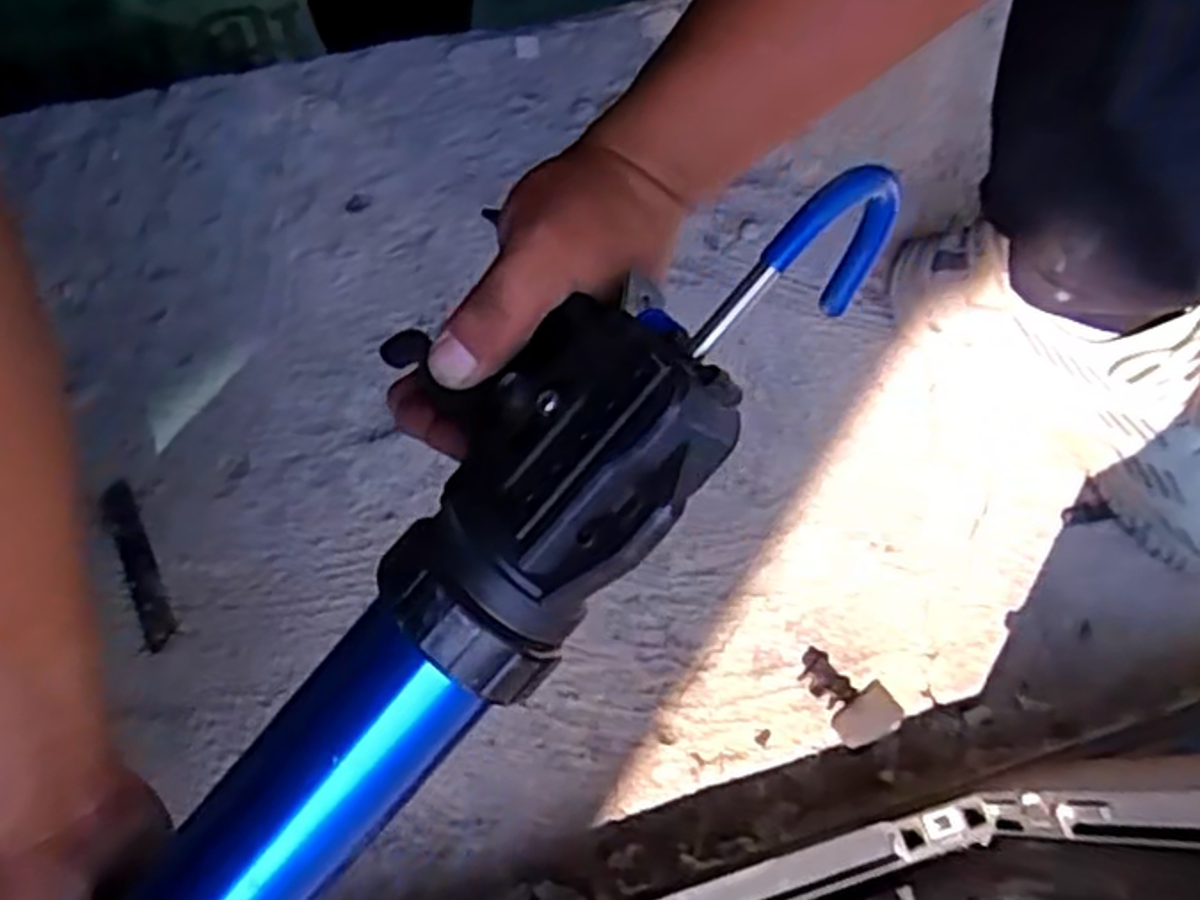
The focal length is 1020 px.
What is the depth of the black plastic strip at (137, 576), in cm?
60.9
